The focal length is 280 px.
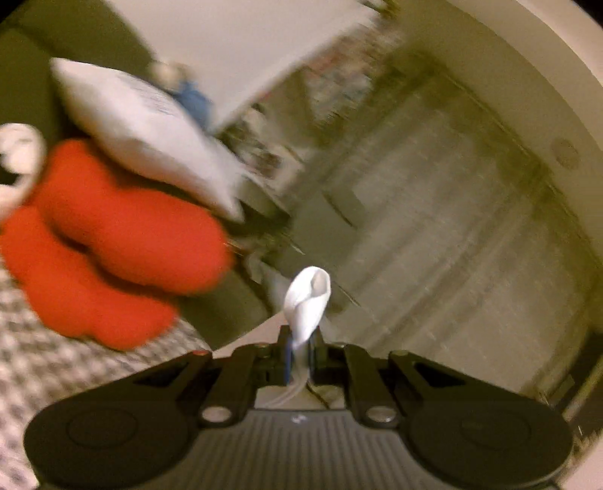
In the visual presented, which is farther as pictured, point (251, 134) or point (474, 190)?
point (474, 190)

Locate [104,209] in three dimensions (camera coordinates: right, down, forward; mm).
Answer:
(-236, -69, 281)

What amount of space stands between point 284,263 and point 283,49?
42.88 inches

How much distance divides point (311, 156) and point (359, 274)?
861mm

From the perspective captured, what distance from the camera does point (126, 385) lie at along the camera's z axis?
6.3cm

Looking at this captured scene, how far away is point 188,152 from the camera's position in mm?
344

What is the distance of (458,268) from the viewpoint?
1.640m

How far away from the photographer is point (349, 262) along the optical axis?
1.764m

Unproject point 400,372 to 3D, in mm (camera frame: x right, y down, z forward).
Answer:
(32, 33, 80)

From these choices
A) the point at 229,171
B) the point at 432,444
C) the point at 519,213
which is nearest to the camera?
the point at 432,444

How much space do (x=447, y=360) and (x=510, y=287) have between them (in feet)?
2.237

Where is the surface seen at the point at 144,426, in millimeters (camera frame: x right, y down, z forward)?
(-34, 36, 49)

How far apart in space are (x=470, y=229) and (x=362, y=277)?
0.817m

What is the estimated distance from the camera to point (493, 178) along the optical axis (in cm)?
158.1

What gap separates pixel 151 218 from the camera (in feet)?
1.074

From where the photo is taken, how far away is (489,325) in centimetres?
158.7

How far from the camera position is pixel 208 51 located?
0.753 metres

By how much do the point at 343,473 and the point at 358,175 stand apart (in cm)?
188.6

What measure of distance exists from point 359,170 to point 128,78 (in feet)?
5.470

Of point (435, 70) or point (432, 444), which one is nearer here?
point (432, 444)

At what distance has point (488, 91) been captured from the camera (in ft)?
4.684

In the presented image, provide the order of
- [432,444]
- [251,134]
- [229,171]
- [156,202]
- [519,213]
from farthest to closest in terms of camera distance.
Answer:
1. [519,213]
2. [251,134]
3. [229,171]
4. [156,202]
5. [432,444]

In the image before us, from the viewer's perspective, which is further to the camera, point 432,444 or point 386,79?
point 386,79
